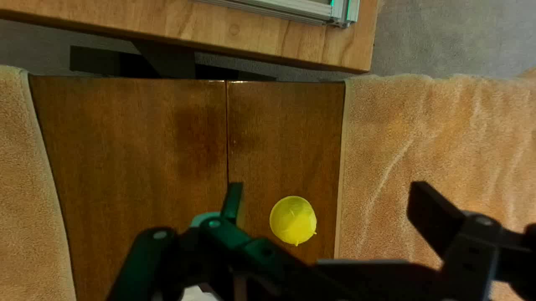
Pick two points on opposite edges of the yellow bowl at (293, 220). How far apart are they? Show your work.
Actual span ≈ 5.9 cm
Edges: (281, 199), (304, 242)
Span in pixels = √((304 − 281)² + (242 − 199)²) = 49 px
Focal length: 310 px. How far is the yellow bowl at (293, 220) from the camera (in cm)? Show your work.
Depth = focal length × actual span / span in pixels = 310 × 5.9 / 49 = 37.3 cm
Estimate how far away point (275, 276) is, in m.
0.082
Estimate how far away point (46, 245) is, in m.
0.343
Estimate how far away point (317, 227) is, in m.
0.409
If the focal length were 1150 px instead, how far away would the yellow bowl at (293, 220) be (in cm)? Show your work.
Depth = focal length × actual span / span in pixels = 1150 × 5.9 / 49 = 138.5 cm
